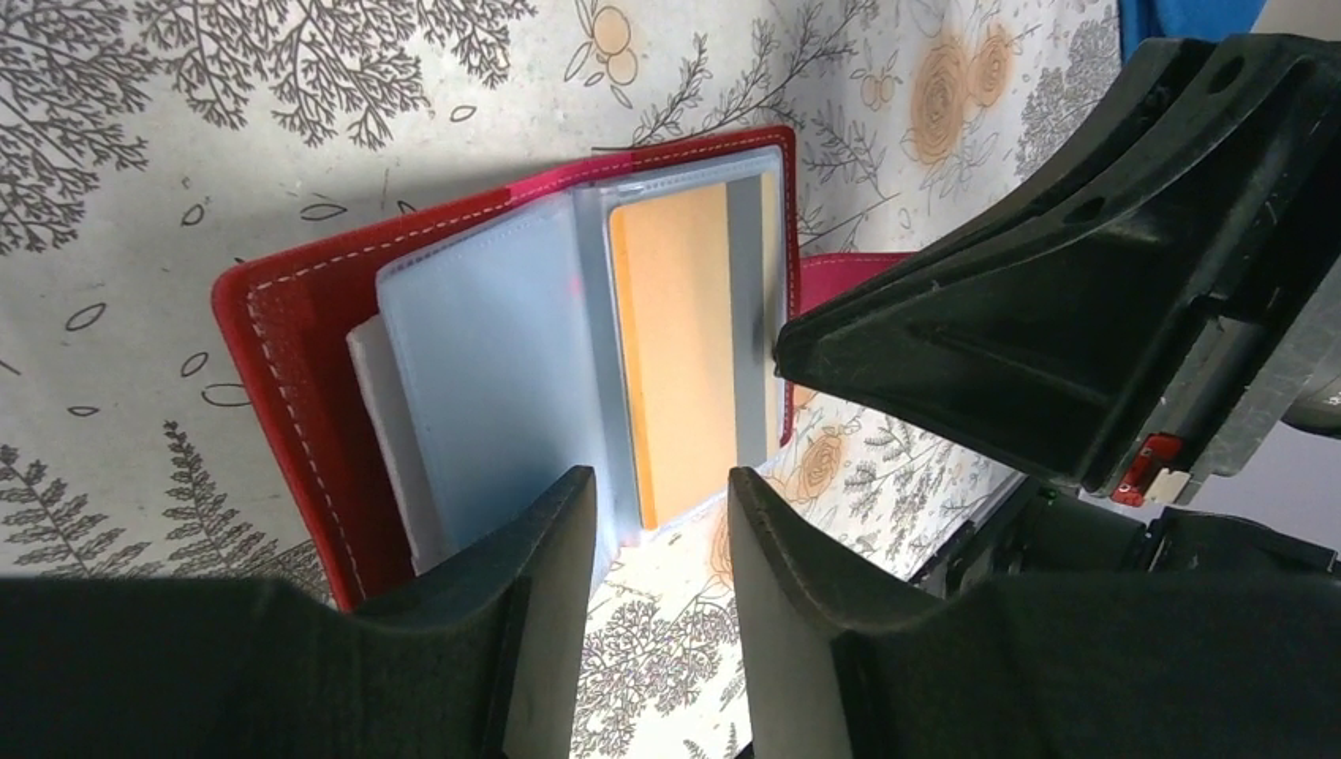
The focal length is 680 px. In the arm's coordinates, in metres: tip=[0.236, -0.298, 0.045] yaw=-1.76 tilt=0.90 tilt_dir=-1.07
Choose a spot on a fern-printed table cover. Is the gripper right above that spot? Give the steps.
Fern-printed table cover: pixel (225, 127)
Spot straight below the gripper: (603, 443)
Offset right in the image ≈ -0.064 m
Offset up in the image ≈ 0.071 m
Image right, in the arm's axes = (cos(yaw), sin(yaw)) = (cos(-1.76), sin(-1.76)) = (-0.188, -0.982)
Image up, in the arm's axes = (-sin(yaw), cos(yaw)) = (0.982, -0.188)
Move = offset right × image right + offset up × image up = -0.064 × (-0.188, -0.982) + 0.071 × (0.982, -0.188) = (0.082, 0.050) m
Target = tip + move = (0.236, -0.298) + (0.082, 0.050) = (0.318, -0.248) m
Distance to move = √(0.082² + 0.050²) = 0.096 m
Lined up (within 0.02 m)? 0.096 ≥ 0.02, so no
